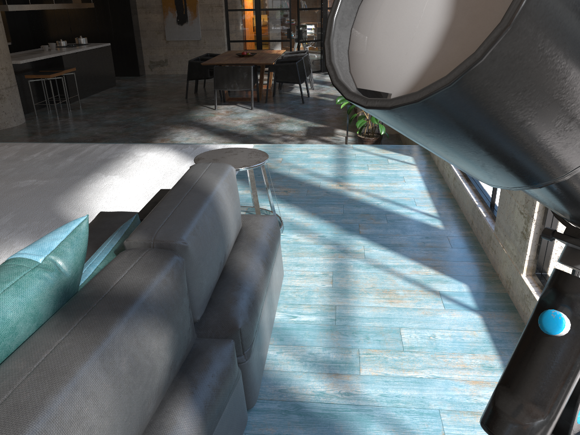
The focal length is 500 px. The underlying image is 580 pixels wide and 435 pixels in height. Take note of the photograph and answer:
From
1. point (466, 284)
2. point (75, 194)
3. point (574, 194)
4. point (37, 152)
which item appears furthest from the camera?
point (37, 152)

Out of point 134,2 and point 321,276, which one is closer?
point 321,276

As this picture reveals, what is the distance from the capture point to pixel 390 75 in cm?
26

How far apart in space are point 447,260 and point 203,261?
162 cm

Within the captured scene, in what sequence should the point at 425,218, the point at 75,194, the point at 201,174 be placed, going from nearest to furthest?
1. the point at 201,174
2. the point at 425,218
3. the point at 75,194

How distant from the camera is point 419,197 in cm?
366

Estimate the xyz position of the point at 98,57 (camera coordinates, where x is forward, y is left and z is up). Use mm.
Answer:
(10882, 4141, 3466)

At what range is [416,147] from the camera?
192 inches

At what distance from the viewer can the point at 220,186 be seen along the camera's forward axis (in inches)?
79.0

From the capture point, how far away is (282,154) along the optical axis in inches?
186

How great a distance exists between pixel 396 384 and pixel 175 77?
1213cm

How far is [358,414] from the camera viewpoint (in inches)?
69.9

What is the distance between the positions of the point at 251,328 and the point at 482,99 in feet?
5.23

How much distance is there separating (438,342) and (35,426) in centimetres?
166

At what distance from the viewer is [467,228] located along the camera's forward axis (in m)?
3.17

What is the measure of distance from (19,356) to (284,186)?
118 inches

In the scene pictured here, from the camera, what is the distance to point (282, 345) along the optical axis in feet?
7.00

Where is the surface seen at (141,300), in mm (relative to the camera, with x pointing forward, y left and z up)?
(1252, 371, -207)

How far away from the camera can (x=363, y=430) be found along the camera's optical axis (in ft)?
5.61

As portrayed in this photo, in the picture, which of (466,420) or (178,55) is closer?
(466,420)

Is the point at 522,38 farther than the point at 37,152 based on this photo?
No

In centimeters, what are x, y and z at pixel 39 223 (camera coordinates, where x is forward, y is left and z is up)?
(335, 167, -4)

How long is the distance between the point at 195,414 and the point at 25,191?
10.7 feet
